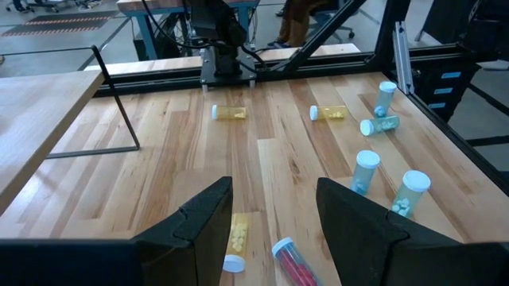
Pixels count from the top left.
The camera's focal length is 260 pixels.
Which way, left or right in the camera's view, would the yellow bottle at (223, 112) move if kicked on the side turned away from the white cap at (416, 179)?
=> right
Suppose you skip the yellow bottle at (223, 112) except when it is nearer the camera than the white cap at (416, 179). Do you skip the yellow bottle at (223, 112)?
=> yes
Relative to the yellow bottle at (223, 112), which way, right or left in the camera view, is the gripper's sideways misalignment?
=> right
Counting everything to the gripper's left as seen by the camera, is the white cap at (416, 179) one of the things counted?
=> no
